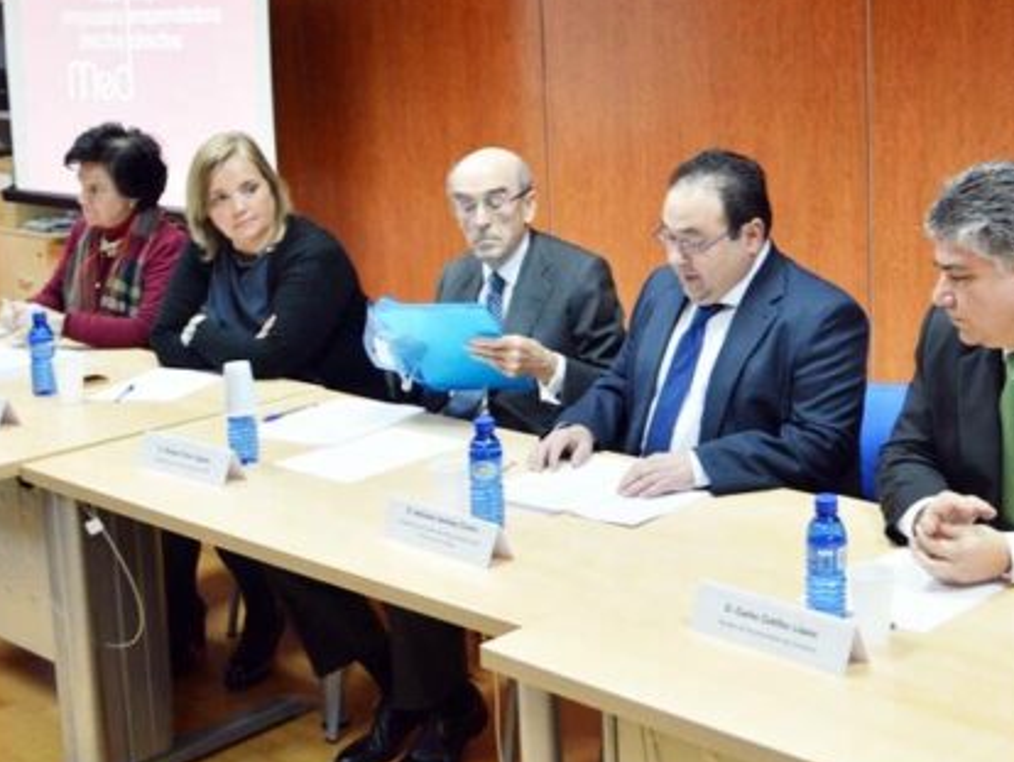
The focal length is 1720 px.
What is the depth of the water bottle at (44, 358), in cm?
374.9
